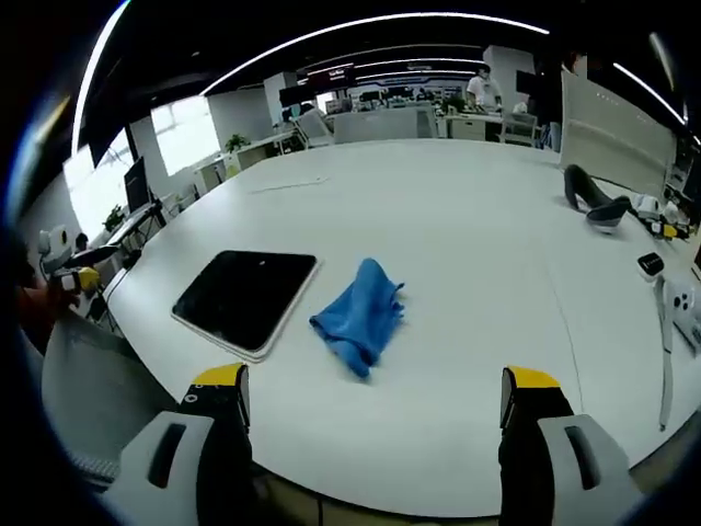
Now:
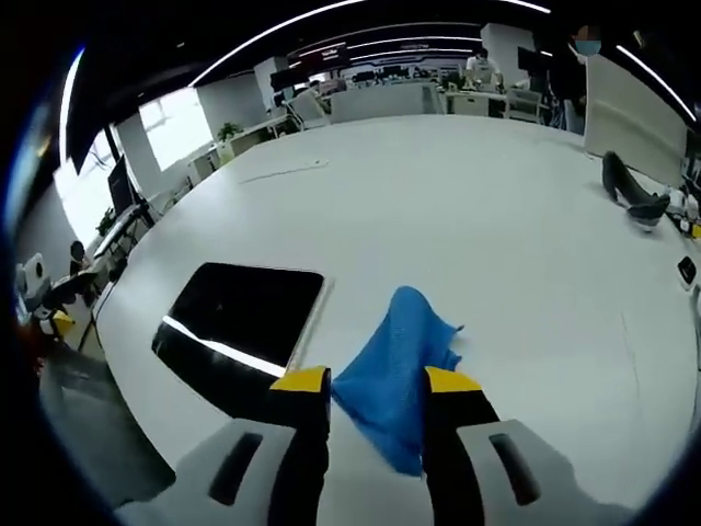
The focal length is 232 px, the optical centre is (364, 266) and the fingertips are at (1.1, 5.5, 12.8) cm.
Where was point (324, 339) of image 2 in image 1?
[311, 297]
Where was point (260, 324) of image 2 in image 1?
[264, 289]
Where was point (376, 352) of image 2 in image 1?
[345, 298]
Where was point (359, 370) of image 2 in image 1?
[332, 309]
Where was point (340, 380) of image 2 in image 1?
[319, 314]
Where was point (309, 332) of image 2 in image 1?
[301, 293]
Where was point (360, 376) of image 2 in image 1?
[333, 312]
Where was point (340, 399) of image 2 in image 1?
[317, 324]
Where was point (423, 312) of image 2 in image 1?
[375, 273]
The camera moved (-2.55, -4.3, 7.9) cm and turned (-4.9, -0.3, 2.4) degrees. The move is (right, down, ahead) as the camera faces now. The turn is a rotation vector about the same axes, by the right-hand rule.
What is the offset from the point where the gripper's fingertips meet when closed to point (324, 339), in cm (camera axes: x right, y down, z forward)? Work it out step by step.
In image 1: (311, 297)
Lens distortion: small
Without the rotation = (311, 297) rotated by (4.9, 0.3, -2.4) degrees = (314, 279)
Disparity in y = 279 − 339 = -60 px
Pixels from centre = 279 − 266 = 13 px
Depth = (focal length × move down − pixels from centre × move ahead) / disparity = (232 × (-4.3) − 13 × 7.9) / (-60) = (-997.6 − 102.7) / (-60) = -1100.3 / (-60) = 18.3 cm
Right of the camera ≈ -3.3 cm
Down from the camera ≈ 6.0 cm
Offset = (right, down, depth) − fingertips = (-3.3, 6.0, 18.3) − (1.1, 5.5, 12.8) = (-4.4, 0.5, 5.5) cm
Between the fingers? no
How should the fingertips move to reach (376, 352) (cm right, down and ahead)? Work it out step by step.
In image 1: (345, 298)
Lens distortion: small
Without the rotation = (345, 298) rotated by (4.9, 0.3, -2.4) degrees = (347, 279)
Disparity in y = 279 − 352 = -73 px
Pixels from centre = 279 − 266 = 13 px
Depth = (focal length × move down − pixels from centre × move ahead) / disparity = (232 × (-4.3) − 13 × 7.9) / (-73) = (-997.6 − 102.7) / (-73) = -1100.3 / (-73) = 15.1 cm
Right of the camera ≈ 0.8 cm
Down from the camera ≈ 5.9 cm
Offset = (right, down, depth) − fingertips = (0.8, 5.9, 15.1) − (1.1, 5.5, 12.8) = (-0.3, 0.4, 2.3) cm
Between the fingers? no
